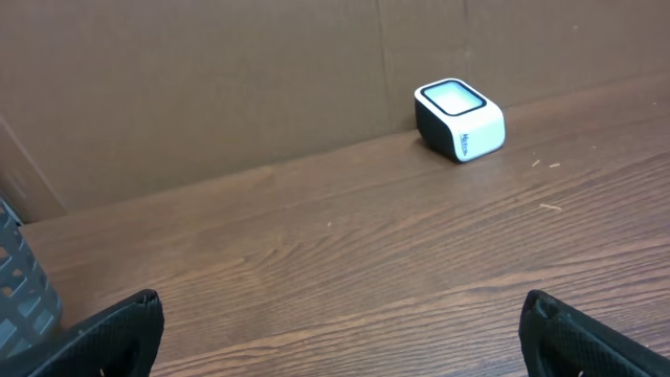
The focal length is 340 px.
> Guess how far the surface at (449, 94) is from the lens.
From the lens, the surface at (449, 94) is about 0.520 m away.
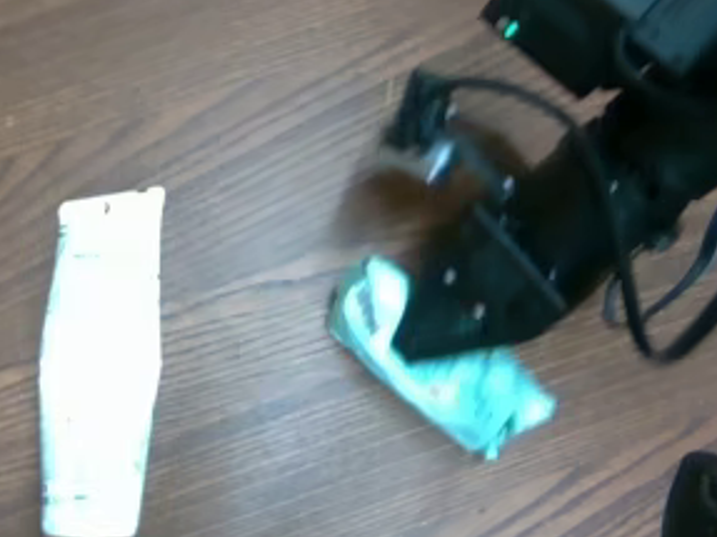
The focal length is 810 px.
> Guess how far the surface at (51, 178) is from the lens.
From the lens, the surface at (51, 178) is about 0.478 m away.
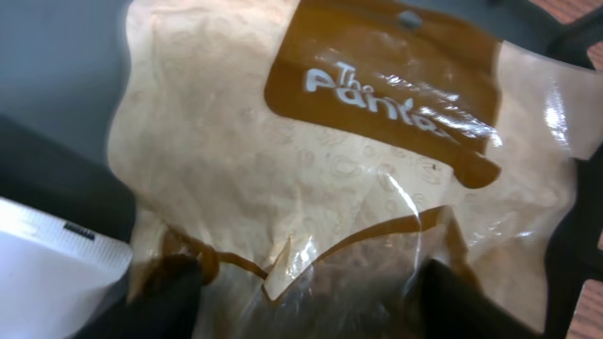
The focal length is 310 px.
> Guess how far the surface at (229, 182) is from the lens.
From the lens, the surface at (229, 182) is about 0.091 m away.
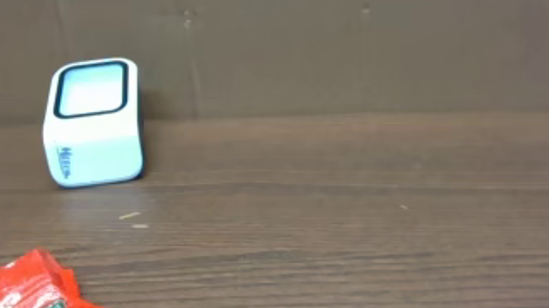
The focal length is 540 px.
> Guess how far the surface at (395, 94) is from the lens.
From the lens, the surface at (395, 94) is about 0.617 m away.
